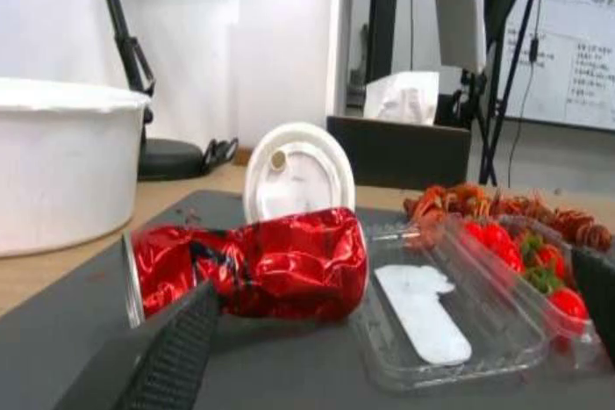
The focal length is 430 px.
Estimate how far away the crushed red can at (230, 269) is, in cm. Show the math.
Actual size ≈ 12.8 cm
Opposite edges: (128, 276), (367, 262)
Size in pixels = √((367 - 128)² + (276 - 262)²) = 239 px
Distance = focal length × actual size / size in pixels = 430 × 12.8 / 239 = 23.0 cm
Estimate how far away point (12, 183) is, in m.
0.303
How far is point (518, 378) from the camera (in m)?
0.236
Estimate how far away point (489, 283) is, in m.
0.308
